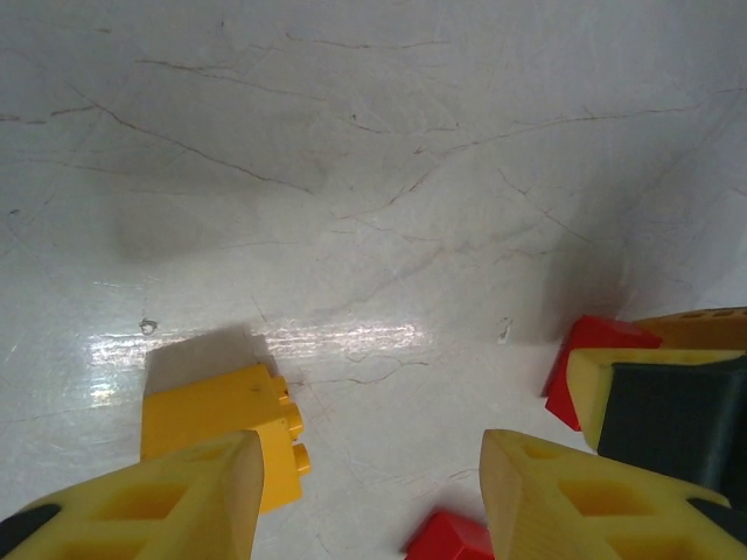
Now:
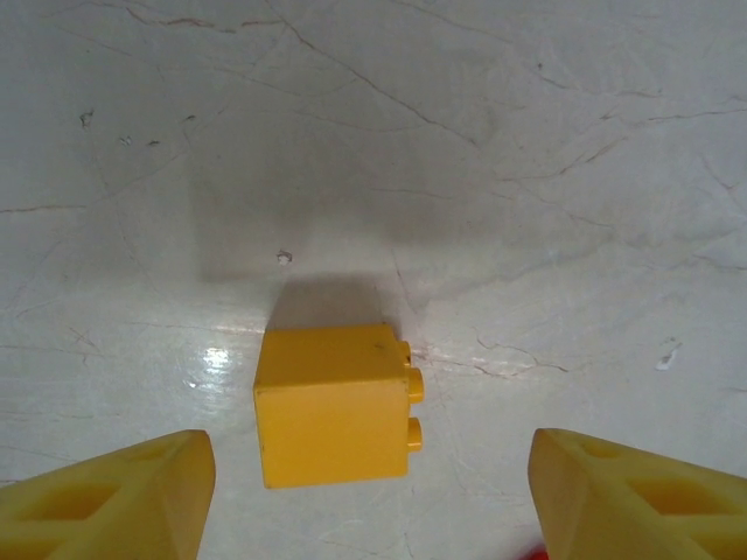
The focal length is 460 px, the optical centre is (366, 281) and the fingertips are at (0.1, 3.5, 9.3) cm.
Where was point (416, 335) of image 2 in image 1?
[290, 365]
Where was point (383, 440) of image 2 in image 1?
[275, 473]
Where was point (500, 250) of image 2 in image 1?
[350, 277]
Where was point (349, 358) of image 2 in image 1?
[230, 410]
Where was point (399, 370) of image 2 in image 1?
[276, 411]
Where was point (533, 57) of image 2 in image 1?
[347, 110]
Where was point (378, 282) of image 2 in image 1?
[246, 329]
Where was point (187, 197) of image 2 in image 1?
[29, 290]
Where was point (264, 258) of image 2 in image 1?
[127, 331]
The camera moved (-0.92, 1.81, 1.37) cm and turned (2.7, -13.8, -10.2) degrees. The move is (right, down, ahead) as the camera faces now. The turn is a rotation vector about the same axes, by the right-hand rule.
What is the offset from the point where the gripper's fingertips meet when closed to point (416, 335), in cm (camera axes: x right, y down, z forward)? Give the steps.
In image 1: (290, 365)
Lens distortion: small
Corrected for the turn = (290, 365) rotated by (-2.7, 13.8, 10.2) degrees = (385, 381)
Shift in y = 381 − 335 = 46 px
Pixels from centre = 381 − 281 = 100 px
Depth = (focal length × move down − pixels from centre × move ahead) / shift = (460 × 1.81 − 100 × 1.37) / 46 = (832.6 − 137) / 46 = 695.6 / 46 = 15.1 cm
Right of the camera = (x − centre x) × depth / focal length = (416 − 366) × 15.1 / 460 = 1.6 cm
Down from the camera = (y − centre y) × depth / focal length = (335 − 281) × 15.1 / 460 = 1.8 cm
Offset = (right, down, depth) − fingertips = (1.6, 1.8, 15.1) − (0.1, 3.5, 9.3) = (1.5, -1.7, 5.8) cm
Would the fingertips close on that exact spot? no
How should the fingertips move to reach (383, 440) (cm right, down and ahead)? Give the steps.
In image 1: (275, 473)
Lens distortion: small
Corrected for the turn = (275, 473) rotated by (-2.7, 13.8, 10.2) degrees = (352, 484)
Shift in y = 484 − 440 = 44 px
Pixels from centre = 484 − 281 = 203 px
Depth = (focal length × move down − pixels from centre × move ahead) / shift = (460 × 1.81 − 203 × 1.37) / 44 = (832.6 − 278.11) / 44 = 554.49 / 44 = 12.6 cm
Right of the camera = (x − centre x) × depth / focal length = (383 − 366) × 12.6 / 460 = 0.5 cm
Down from the camera = (y − centre y) × depth / focal length = (440 − 281) × 12.6 / 460 = 4.4 cm
Offset = (right, down, depth) − fingertips = (0.5, 4.4, 12.6) − (0.1, 3.5, 9.3) = (0.4, 0.9, 3.3) cm
Would the fingertips close on that exact spot? no
